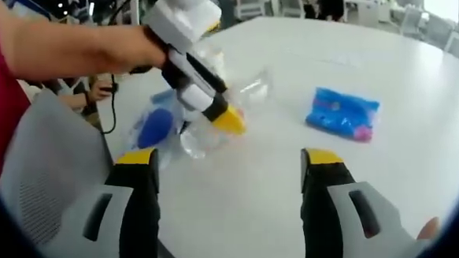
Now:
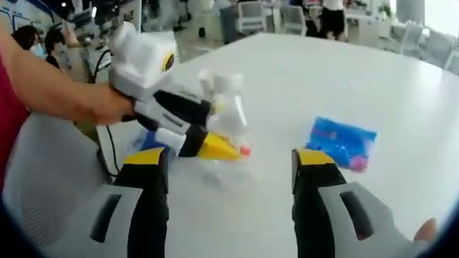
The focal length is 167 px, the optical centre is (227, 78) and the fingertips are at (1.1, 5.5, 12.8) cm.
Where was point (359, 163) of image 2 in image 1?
[363, 134]
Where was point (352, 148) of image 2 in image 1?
[355, 119]
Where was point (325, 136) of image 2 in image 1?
[327, 106]
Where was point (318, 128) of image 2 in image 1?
[319, 98]
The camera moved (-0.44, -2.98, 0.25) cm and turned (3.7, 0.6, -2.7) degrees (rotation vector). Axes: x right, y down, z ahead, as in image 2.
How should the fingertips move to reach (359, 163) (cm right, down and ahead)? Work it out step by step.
In image 1: (363, 134)
Lens distortion: too large to triangulate
Depth by eye ≈ 18.7 cm
Right of the camera ≈ 22.2 cm
Down from the camera ≈ 14.4 cm
Offset = (right, down, depth) - fingertips = (22.2, 14.4, 18.7) - (1.1, 5.5, 12.8) = (21.1, 8.9, 5.9) cm
Between the fingers? no
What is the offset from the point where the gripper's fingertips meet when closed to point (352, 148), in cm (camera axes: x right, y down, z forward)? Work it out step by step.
In image 1: (355, 119)
Lens distortion: too large to triangulate
Depth by eye ≈ 21.4 cm
Right of the camera ≈ 22.0 cm
Down from the camera ≈ 12.4 cm
Offset = (right, down, depth) - fingertips = (22.0, 12.4, 21.4) - (1.1, 5.5, 12.8) = (20.9, 6.9, 8.6) cm
Between the fingers? no
